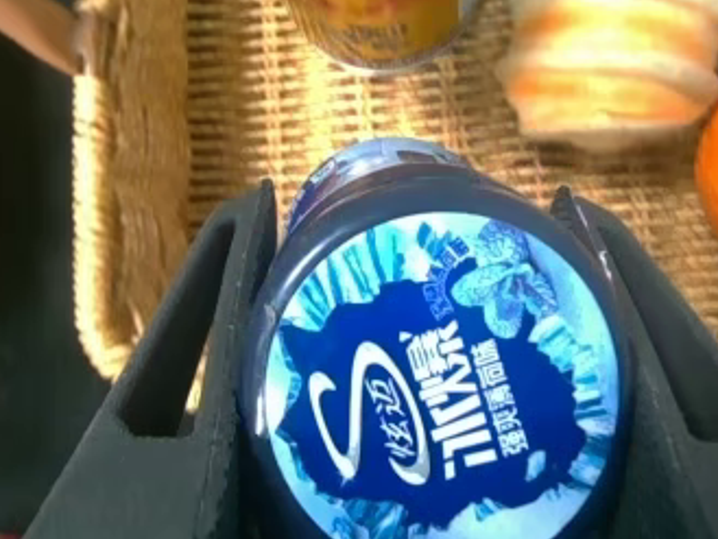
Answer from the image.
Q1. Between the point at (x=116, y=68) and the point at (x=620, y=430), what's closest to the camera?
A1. the point at (x=620, y=430)

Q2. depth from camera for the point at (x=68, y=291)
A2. 24.6 cm

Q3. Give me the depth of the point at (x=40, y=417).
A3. 24.5 cm

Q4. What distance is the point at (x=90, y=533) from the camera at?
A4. 6.8 cm

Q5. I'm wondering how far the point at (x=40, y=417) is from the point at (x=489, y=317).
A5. 21.1 cm

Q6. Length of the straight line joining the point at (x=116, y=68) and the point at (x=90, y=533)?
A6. 14.9 cm

